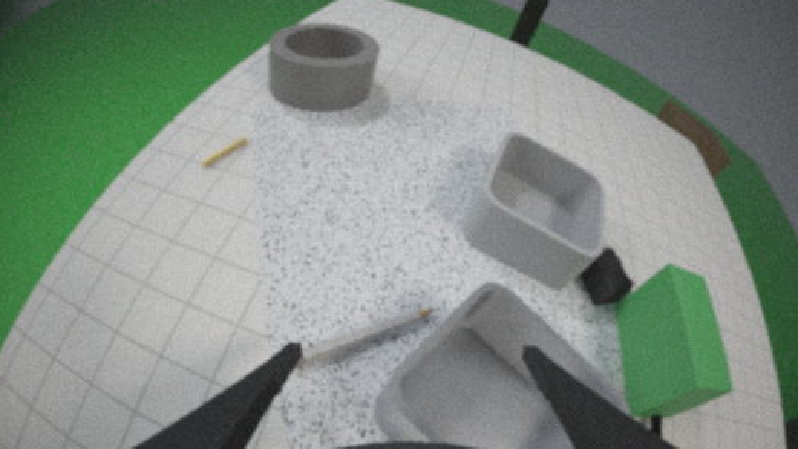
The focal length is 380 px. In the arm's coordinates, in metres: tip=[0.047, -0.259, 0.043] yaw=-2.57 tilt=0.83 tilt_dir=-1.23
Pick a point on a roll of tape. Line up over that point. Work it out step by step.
Roll of tape: at (319, 75)
Going straight down, the gripper lands at: (411, 354)
Error right in the picture ≈ -0.080 m
Error up in the picture ≈ 0.234 m
Picture right, in the arm's axes = (cos(yaw), sin(yaw)) = (cos(-2.57), sin(-2.57)) = (-0.841, -0.541)
Picture up, in the arm's axes = (-sin(yaw), cos(yaw)) = (0.541, -0.841)
Move = error right * picture right + error up * picture up = -0.080 * (-0.841, -0.541) + 0.234 * (0.541, -0.841) = (0.194, -0.154) m
Goal = tip + move = (0.047, -0.259) + (0.194, -0.154) = (0.241, -0.413) m
Distance to move = sqrt(0.194^2 + (-0.154)^2) = 0.248 m
Lined up already (within 0.02 m)? 0.248 >= 0.02, so no
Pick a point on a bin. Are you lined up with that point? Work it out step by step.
Bin: at (490, 390)
Going straight down, the gripper lands at: (411, 354)
Error right in the picture ≈ 0.060 m
Error up in the picture ≈ -0.001 m
Picture right, in the arm's axes = (cos(yaw), sin(yaw)) = (cos(-2.57), sin(-2.57)) = (-0.841, -0.541)
Picture up, in the arm's axes = (-sin(yaw), cos(yaw)) = (0.541, -0.841)
Move = error right * picture right + error up * picture up = 0.060 * (-0.841, -0.541) + (-0.001) * (0.541, -0.841) = (-0.051, -0.032) m
Goal = tip + move = (0.047, -0.259) + (-0.051, -0.032) = (-0.004, -0.291) m
Distance to move = sqrt((-0.051)^2 + (-0.032)^2) = 0.060 m
Lined up (within 0.02 m)? 0.060 >= 0.02, so no
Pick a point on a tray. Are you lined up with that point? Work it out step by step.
Tray: at (542, 199)
Going straight down, the gripper lands at: (411, 354)
Error right in the picture ≈ 0.131 m
Error up in the picture ≈ 0.170 m
Picture right, in the arm's axes = (cos(yaw), sin(yaw)) = (cos(-2.57), sin(-2.57)) = (-0.841, -0.541)
Picture up, in the arm's axes = (-sin(yaw), cos(yaw)) = (0.541, -0.841)
Move = error right * picture right + error up * picture up = 0.131 * (-0.841, -0.541) + 0.170 * (0.541, -0.841) = (-0.018, -0.214) m
Goal = tip + move = (0.047, -0.259) + (-0.018, -0.214) = (0.029, -0.473) m
Distance to move = sqrt((-0.018)^2 + (-0.214)^2) = 0.215 m
Lined up (within 0.02 m)? 0.215 >= 0.02, so no
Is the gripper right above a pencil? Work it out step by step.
Pencil: at (362, 336)
Going straight down, the gripper lands at: (411, 354)
Error right in the picture ≈ -0.018 m
Error up in the picture ≈ 0.024 m
Picture right, in the arm's axes = (cos(yaw), sin(yaw)) = (cos(-2.57), sin(-2.57)) = (-0.841, -0.541)
Picture up, in the arm's axes = (-sin(yaw), cos(yaw)) = (0.541, -0.841)
Move = error right * picture right + error up * picture up = -0.018 * (-0.841, -0.541) + 0.024 * (0.541, -0.841) = (0.028, -0.010) m
Goal = tip + move = (0.047, -0.259) + (0.028, -0.010) = (0.075, -0.269) m
Distance to move = sqrt(0.028^2 + (-0.010)^2) = 0.030 m
Lined up (within 0.02 m)? 0.030 >= 0.02, so no
